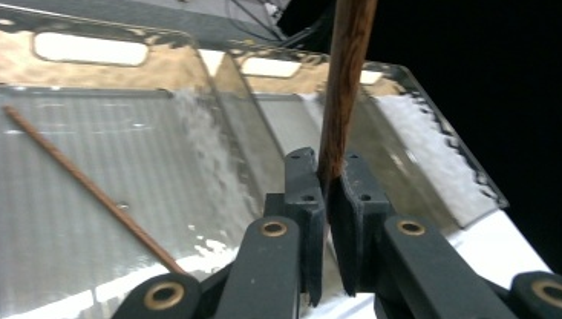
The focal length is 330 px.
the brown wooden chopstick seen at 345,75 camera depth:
7.2 cm
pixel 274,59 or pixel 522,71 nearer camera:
pixel 274,59
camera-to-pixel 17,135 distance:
26.1 cm
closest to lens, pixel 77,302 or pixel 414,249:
pixel 414,249
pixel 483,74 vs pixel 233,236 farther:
pixel 483,74
